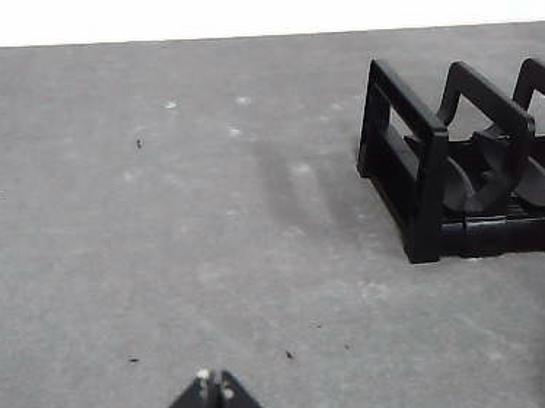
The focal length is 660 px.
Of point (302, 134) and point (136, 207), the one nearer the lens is point (136, 207).
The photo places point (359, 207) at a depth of 43.3 centimetres.
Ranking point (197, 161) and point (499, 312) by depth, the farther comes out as point (197, 161).
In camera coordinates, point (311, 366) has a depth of 30.4 centimetres.
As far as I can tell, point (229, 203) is 43.3 centimetres from the camera.
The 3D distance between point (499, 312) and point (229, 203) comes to 17.7 centimetres.
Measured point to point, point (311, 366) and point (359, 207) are 15.3 centimetres apart.
